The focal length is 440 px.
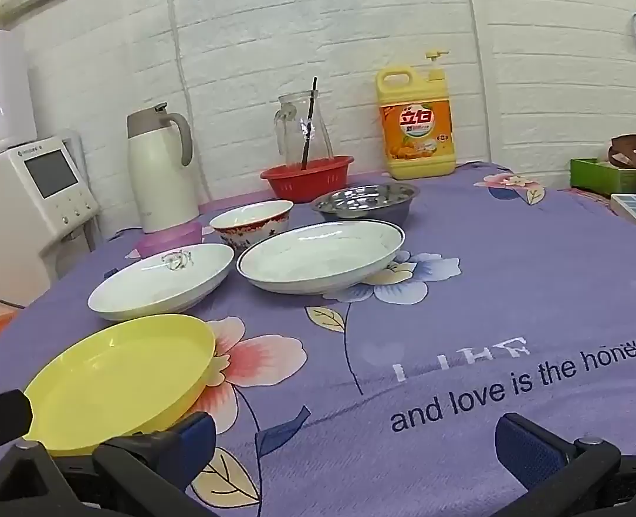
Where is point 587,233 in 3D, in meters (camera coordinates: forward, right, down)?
(0.424, 0.298, -0.035)

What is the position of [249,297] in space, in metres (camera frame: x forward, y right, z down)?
(0.427, -0.068, 0.038)

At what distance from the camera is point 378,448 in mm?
204

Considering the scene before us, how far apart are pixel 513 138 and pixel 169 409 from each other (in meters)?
0.94

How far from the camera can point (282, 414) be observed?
251 mm

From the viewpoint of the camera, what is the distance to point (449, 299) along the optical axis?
1.132 ft

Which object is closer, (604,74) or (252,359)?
(252,359)

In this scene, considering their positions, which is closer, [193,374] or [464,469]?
[464,469]

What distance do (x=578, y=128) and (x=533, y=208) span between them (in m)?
0.57

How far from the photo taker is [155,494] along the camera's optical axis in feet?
0.21

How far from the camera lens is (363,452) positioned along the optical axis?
20.3 centimetres

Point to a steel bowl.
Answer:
[365,201]

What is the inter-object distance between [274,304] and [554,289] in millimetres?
247

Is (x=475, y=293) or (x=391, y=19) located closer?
(x=475, y=293)

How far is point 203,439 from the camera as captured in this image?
0.11 m

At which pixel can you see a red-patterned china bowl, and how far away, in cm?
(252, 225), 51.1 cm

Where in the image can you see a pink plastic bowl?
(168, 242)

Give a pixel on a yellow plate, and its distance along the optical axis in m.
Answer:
[123, 377], 0.321 m

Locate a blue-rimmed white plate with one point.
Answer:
[321, 263]

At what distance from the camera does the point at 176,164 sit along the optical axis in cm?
83.1

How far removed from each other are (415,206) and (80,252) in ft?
2.50

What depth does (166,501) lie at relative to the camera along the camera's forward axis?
6.2 centimetres
